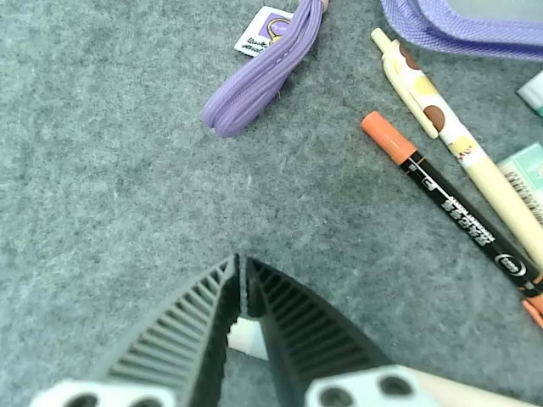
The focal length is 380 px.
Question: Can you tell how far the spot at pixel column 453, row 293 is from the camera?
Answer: Roughly 15.9 centimetres

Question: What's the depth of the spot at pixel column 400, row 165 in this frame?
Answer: Roughly 16.8 centimetres

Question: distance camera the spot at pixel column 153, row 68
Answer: Roughly 17.3 centimetres

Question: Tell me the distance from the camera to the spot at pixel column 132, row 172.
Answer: Roughly 16.0 centimetres

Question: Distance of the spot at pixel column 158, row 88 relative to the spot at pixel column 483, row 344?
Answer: Roughly 17.4 centimetres

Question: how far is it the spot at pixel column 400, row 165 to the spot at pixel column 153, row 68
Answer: Roughly 11.8 centimetres

